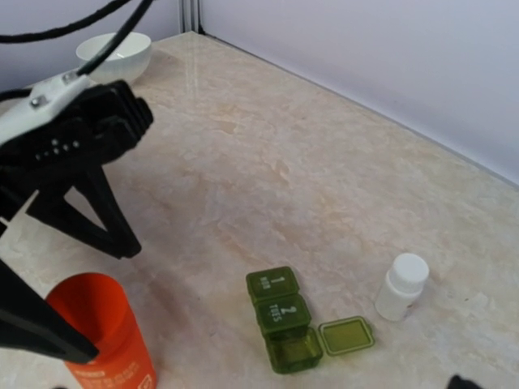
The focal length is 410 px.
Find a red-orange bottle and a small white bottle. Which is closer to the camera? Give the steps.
Red-orange bottle: at (91, 300), depth ≈ 23.0 cm
Small white bottle: at (406, 277), depth ≈ 30.5 cm
Comparison: 23.0 < 30.5
Closer to the camera: red-orange bottle
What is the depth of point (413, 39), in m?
0.54
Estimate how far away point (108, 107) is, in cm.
14.7
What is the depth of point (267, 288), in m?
0.33
